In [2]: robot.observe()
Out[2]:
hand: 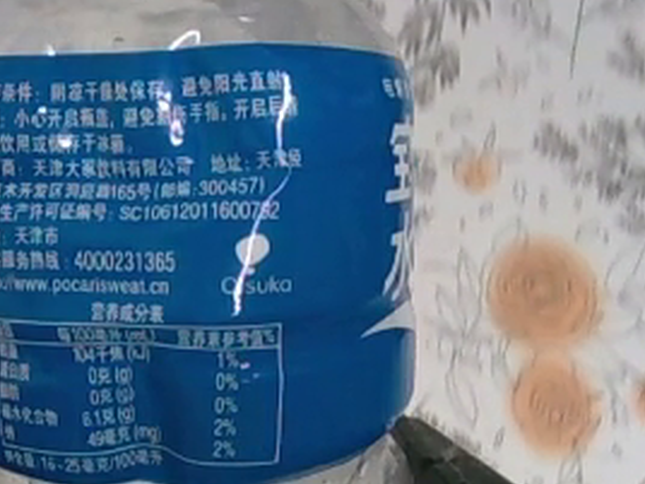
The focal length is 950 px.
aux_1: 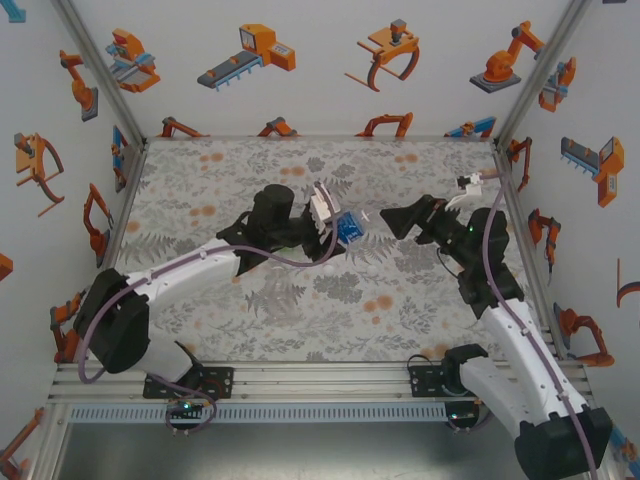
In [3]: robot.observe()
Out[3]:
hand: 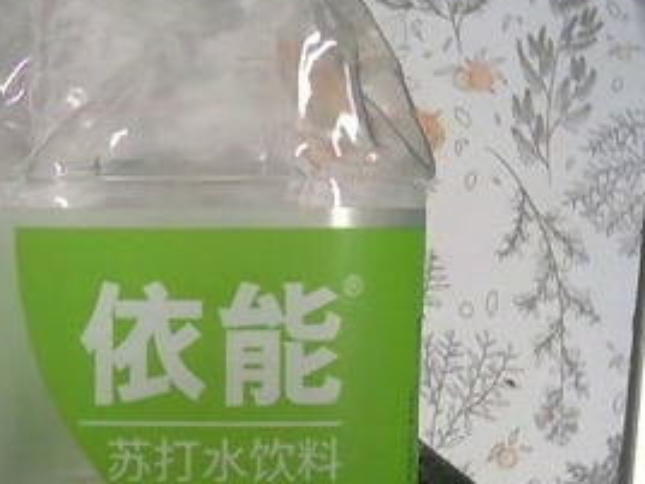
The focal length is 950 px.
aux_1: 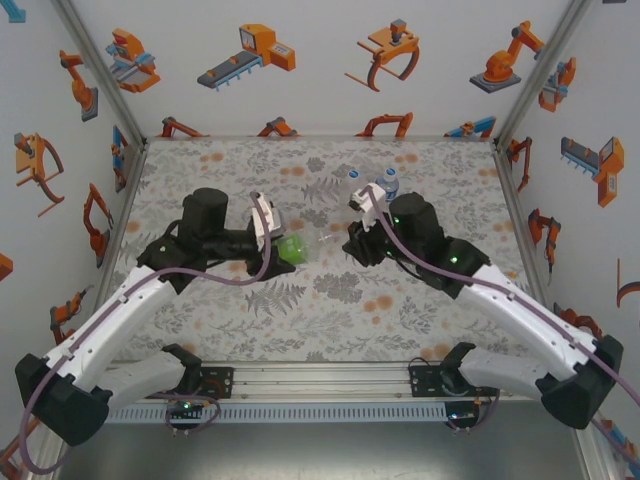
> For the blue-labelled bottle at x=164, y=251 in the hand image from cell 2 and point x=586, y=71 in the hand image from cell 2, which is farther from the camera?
The more distant is point x=586, y=71 in the hand image from cell 2.
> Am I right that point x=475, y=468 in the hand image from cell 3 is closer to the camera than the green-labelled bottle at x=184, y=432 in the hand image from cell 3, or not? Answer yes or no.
No.
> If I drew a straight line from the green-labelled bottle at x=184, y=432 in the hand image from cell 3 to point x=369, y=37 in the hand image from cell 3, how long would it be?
Just about 2.0 inches.
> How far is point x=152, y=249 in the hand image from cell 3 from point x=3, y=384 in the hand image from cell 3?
It's about 0.8 inches.
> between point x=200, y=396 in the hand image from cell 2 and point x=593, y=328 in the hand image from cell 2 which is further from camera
Point x=593, y=328 in the hand image from cell 2 is farther.
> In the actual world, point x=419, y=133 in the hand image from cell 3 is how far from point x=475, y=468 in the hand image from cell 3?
It's about 11.5 inches.
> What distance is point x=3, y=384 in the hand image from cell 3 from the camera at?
I'd estimate 3.6 inches.
